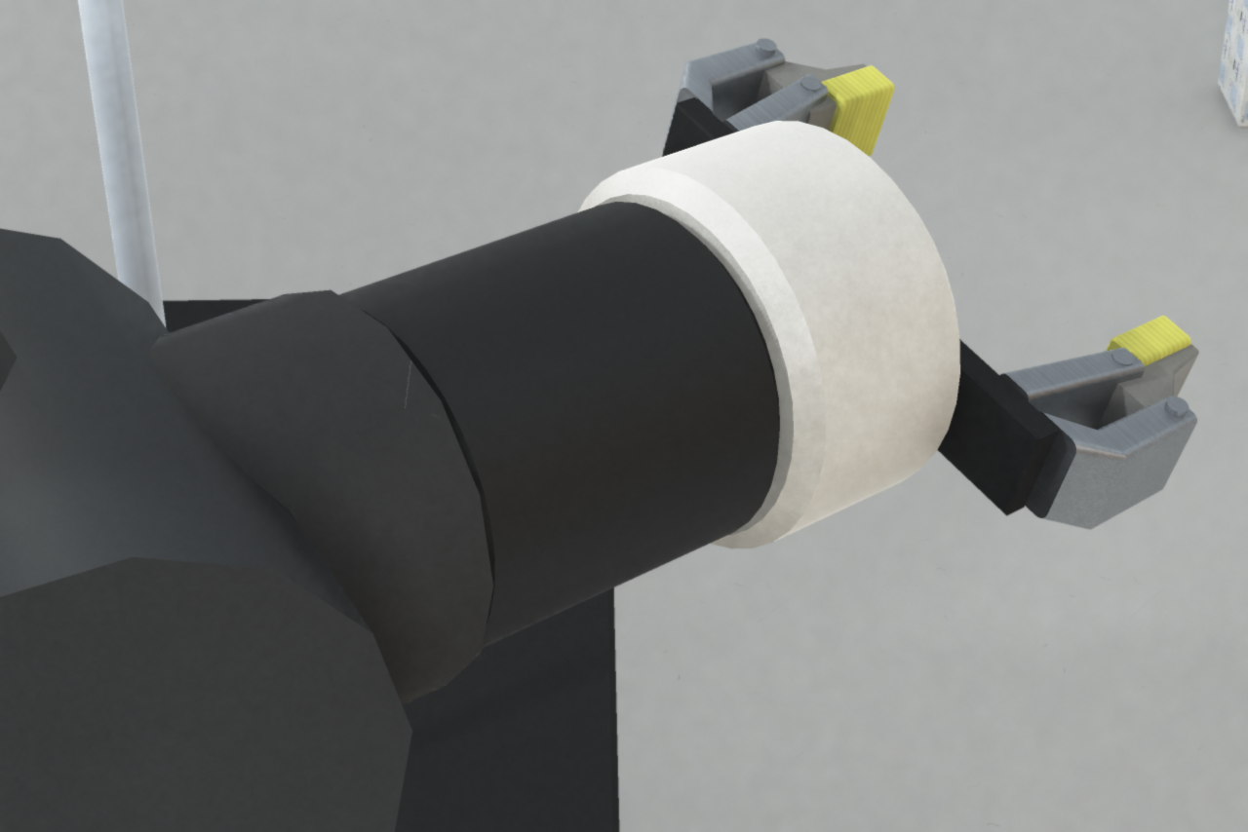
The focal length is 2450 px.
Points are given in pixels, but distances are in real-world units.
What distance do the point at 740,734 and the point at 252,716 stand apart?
4.455 ft

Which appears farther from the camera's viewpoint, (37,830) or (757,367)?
(757,367)

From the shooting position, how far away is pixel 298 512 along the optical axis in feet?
1.262

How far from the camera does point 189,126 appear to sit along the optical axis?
2454mm

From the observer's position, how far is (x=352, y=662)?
36.0 centimetres

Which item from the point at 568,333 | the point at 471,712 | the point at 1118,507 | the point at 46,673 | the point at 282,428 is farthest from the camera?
the point at 471,712

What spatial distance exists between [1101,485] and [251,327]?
0.554 feet

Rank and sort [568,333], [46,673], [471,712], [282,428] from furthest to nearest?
1. [471,712]
2. [568,333]
3. [282,428]
4. [46,673]

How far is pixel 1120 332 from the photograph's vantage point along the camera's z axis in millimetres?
2121

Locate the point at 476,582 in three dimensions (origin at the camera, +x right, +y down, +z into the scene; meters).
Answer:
(-0.024, 0.028, 0.406)

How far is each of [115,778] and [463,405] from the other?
91 millimetres

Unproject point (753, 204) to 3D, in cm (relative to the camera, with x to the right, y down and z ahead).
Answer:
(2.4, -3.9, 45.1)

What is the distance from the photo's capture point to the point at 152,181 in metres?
2.359

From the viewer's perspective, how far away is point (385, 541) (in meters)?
0.392

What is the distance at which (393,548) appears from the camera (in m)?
0.393

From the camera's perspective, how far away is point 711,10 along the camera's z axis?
267.0cm

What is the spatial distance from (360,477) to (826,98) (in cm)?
18.3

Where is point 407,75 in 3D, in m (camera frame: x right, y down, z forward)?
(-0.225, -0.354, 2.544)

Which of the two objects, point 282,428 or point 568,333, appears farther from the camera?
point 568,333

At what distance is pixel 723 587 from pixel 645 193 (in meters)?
1.382

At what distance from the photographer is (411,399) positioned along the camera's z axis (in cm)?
40.1

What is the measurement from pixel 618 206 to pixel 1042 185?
6.336 feet

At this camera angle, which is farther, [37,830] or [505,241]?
[505,241]
